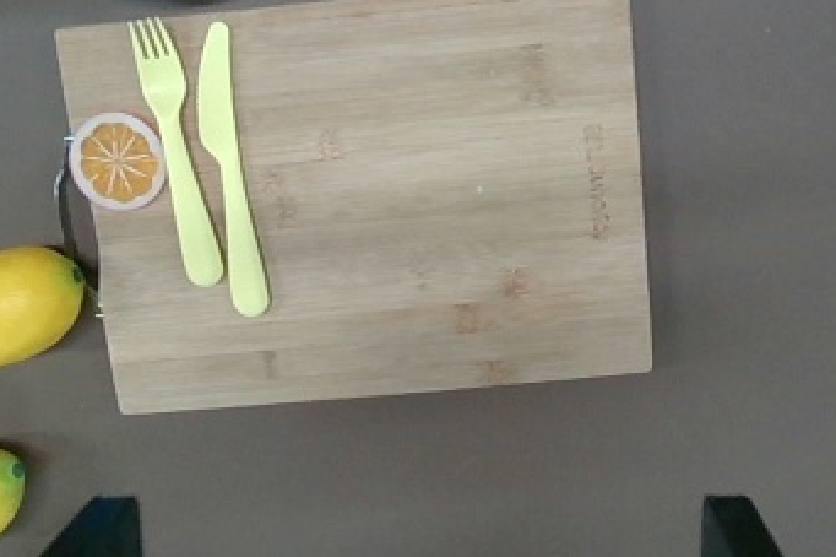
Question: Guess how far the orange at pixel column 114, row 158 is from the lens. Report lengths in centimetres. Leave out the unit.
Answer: 55.5

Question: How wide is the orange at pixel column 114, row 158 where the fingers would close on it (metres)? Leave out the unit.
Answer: 0.056

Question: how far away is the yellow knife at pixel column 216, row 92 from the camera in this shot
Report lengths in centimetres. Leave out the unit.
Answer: 54.8

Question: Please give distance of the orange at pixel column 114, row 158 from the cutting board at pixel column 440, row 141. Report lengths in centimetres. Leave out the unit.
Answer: 19.1

